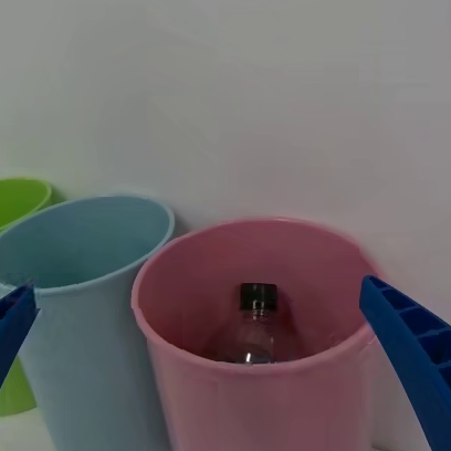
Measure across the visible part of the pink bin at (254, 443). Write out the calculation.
Real span ≈ 13.2 cm
Edge pixels: (154, 369), (370, 369)
Apparent span = 370 − 154 = 216 px
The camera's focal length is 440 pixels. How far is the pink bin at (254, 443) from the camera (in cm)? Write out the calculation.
Depth = focal length × real span ÷ apparent span = 440 × 13.2 ÷ 216 = 26.9 cm
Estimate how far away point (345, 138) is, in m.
0.31
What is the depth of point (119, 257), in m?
0.46
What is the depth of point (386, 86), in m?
0.29
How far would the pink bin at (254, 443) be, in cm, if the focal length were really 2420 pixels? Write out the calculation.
Depth = focal length × real span ÷ apparent span = 2420 × 13.2 ÷ 216 = 147.9 cm
